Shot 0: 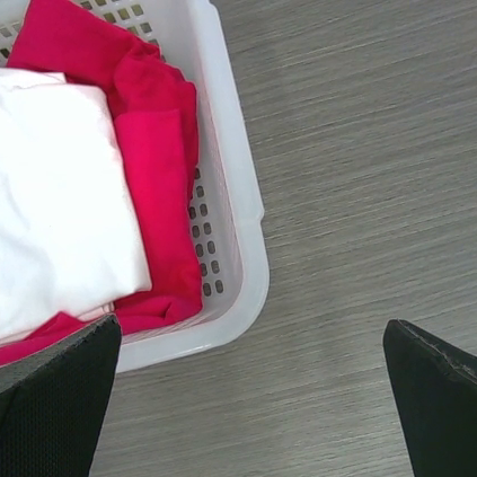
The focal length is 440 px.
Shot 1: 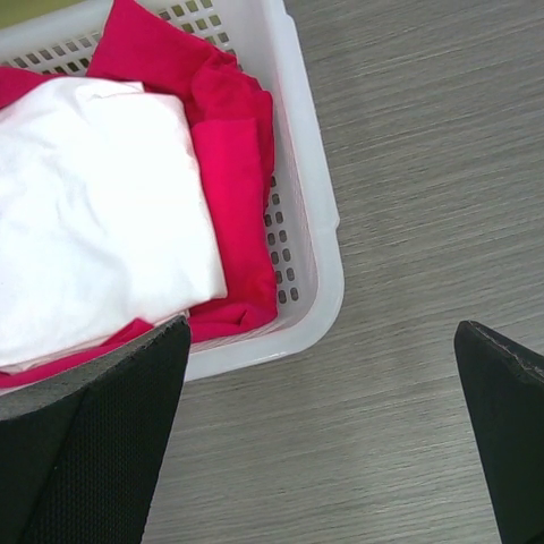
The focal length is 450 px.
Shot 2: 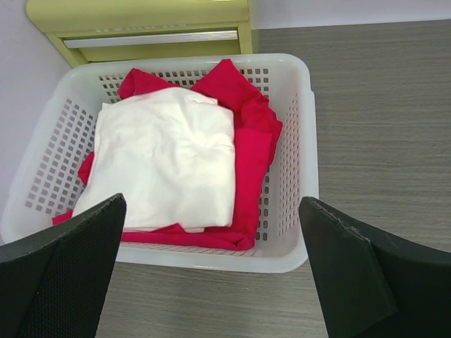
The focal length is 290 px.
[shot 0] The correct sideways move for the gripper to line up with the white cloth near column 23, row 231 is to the left.
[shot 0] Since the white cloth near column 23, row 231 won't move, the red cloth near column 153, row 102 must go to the left in the image to meet it.
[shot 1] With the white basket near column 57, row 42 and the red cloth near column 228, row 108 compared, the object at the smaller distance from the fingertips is the red cloth.
